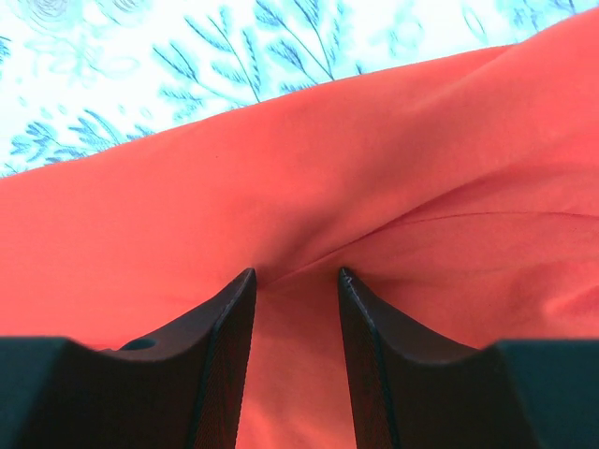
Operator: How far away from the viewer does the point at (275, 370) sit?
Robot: Looks like 0.16 m.
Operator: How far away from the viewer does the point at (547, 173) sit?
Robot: Looks like 0.12 m.
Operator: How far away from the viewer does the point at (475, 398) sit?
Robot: Looks like 0.04 m.
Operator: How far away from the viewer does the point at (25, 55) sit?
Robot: Looks like 0.18 m.
